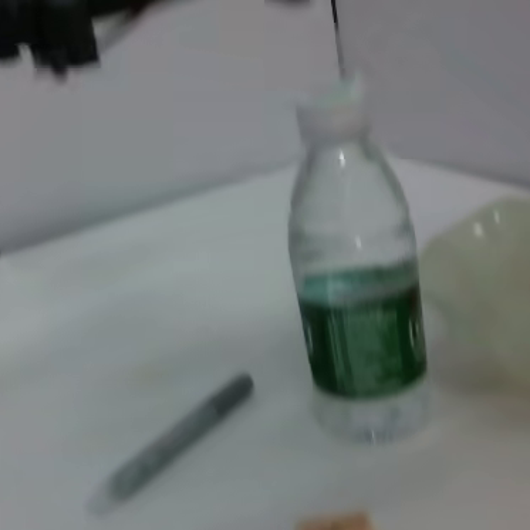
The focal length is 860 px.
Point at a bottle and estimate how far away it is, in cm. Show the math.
Location: (351, 230)
Edge pixels: (328, 97), (384, 441)
Span in the image = √((384 - 328)² + (441 - 97)²) = 349 px
Physical span ≈ 17.3 cm
Depth = focal length · physical span / span in the image = 860 · 17.3 / 349 = 42.6 cm
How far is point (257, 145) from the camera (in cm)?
92.5
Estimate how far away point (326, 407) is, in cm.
44.6
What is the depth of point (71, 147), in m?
0.863
